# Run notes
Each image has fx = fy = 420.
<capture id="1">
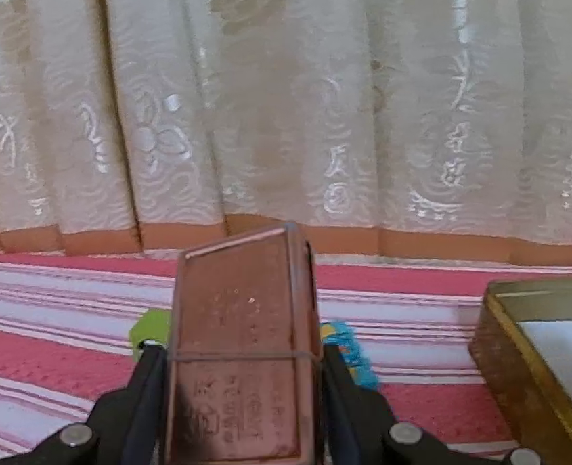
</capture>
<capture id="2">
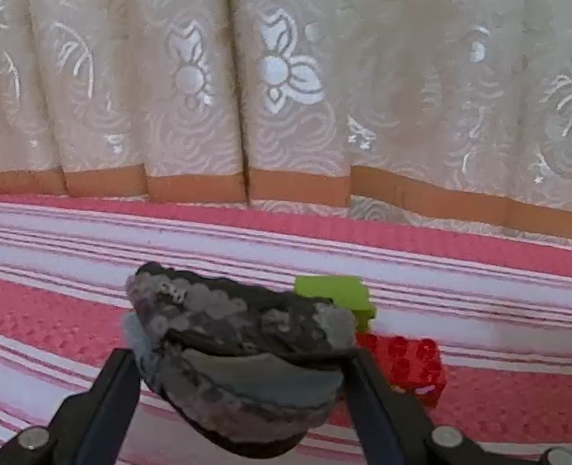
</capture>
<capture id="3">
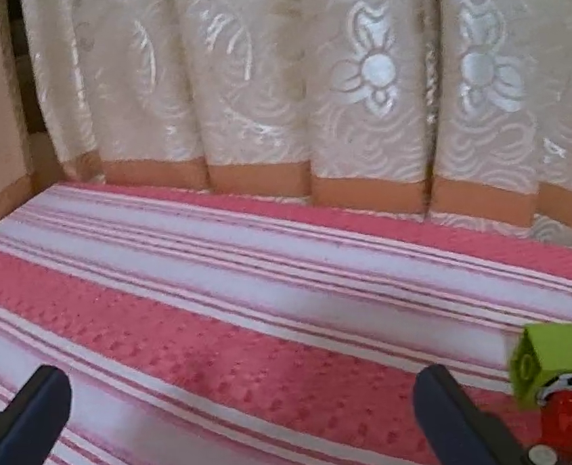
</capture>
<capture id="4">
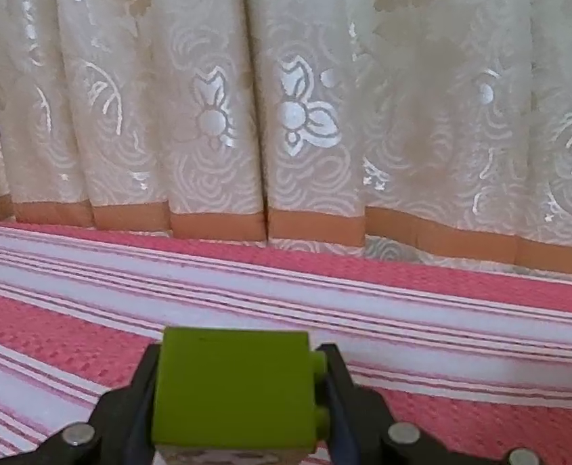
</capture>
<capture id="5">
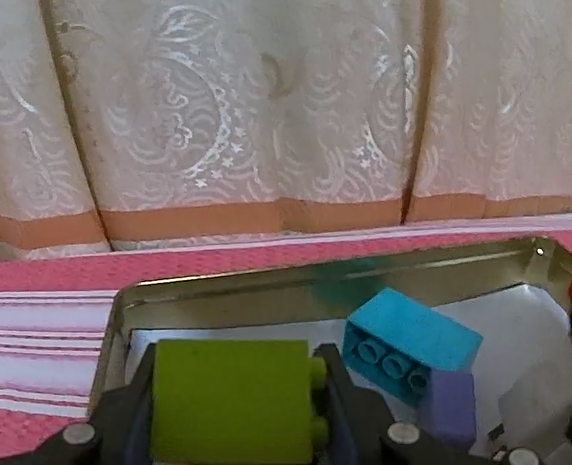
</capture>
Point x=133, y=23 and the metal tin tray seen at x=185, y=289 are 19.7 cm apart.
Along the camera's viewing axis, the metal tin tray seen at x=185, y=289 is 21.5 cm out.
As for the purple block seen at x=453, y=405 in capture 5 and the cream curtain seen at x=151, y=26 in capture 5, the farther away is the cream curtain.
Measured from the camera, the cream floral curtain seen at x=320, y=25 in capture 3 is 26.1 cm away.
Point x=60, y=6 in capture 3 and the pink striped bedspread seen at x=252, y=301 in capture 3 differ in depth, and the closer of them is the pink striped bedspread seen at x=252, y=301 in capture 3.
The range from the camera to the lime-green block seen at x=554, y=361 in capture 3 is 15.8 cm.
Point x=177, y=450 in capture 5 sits 8.2 cm from the camera.
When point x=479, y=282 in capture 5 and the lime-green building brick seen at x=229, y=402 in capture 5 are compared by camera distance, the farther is point x=479, y=282 in capture 5.
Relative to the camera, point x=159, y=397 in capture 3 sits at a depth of 18.4 cm.
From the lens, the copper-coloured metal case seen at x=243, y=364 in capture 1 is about 10.3 cm away.
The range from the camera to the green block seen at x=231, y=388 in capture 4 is 9.1 cm.
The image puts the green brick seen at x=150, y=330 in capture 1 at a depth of 24.8 cm.
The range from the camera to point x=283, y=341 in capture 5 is 10.2 cm.
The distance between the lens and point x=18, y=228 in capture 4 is 41.9 cm.
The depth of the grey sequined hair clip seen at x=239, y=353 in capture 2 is 9.5 cm.
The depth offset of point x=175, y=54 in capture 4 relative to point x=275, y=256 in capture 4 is -6.4 cm.
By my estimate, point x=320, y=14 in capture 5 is 28.5 cm from the camera.
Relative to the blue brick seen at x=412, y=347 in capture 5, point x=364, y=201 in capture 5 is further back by 17.9 cm.
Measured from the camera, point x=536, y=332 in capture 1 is 27.8 cm away.
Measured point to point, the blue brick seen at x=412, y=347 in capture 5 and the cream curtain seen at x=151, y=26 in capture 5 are 26.6 cm apart.
